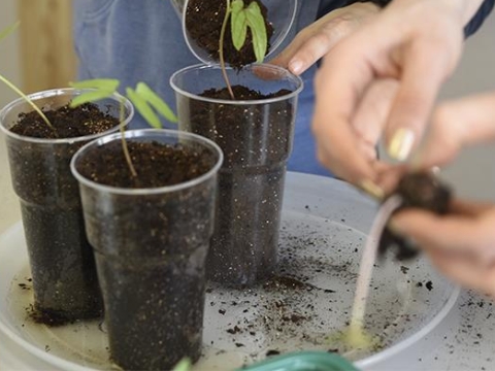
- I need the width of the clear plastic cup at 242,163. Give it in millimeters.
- 77 millimeters
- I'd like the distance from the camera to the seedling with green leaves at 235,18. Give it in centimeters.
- 101.9 centimeters
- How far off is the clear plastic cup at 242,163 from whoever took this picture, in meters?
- 1.006 meters
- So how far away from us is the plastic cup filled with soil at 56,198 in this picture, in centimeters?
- 96.2 centimeters
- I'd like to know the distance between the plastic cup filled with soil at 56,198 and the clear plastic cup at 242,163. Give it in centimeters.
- 13.6 centimeters
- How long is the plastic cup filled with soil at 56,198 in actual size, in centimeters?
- 15.7 centimeters
